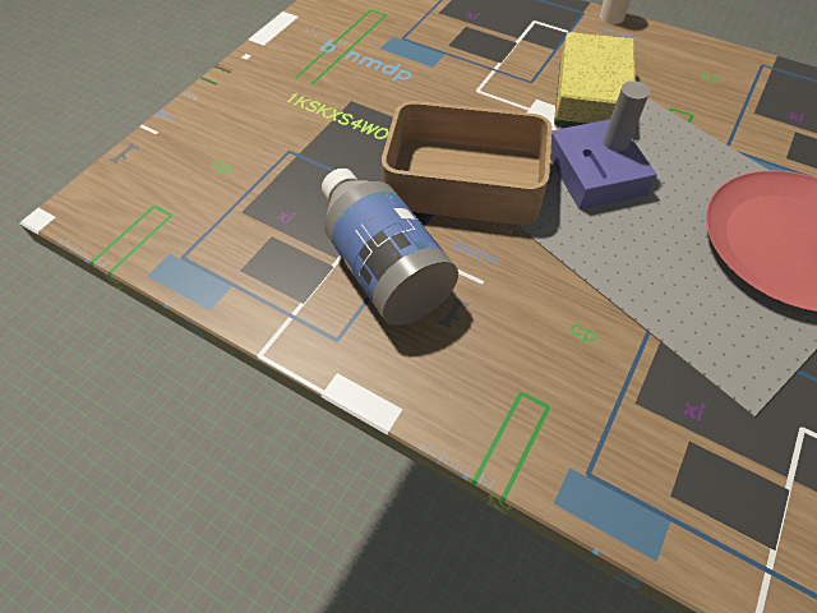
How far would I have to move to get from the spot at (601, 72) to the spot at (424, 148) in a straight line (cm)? 18.5 cm
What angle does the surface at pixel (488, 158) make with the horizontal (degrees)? 0 degrees
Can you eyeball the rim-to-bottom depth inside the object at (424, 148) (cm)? 4.0 cm
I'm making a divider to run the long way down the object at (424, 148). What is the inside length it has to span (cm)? 13.0 cm
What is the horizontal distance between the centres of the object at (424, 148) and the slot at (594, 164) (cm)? 11.0 cm
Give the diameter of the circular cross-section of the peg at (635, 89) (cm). 2.2 cm
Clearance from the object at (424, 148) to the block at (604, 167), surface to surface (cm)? 0.9 cm
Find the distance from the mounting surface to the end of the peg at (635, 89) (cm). 5.5 cm
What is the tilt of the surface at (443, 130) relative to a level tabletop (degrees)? 90 degrees
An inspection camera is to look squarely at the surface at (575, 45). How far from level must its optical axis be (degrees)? 89 degrees
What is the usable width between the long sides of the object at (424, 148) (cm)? 8.4 cm
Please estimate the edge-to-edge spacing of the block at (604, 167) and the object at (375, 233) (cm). 14.2 cm
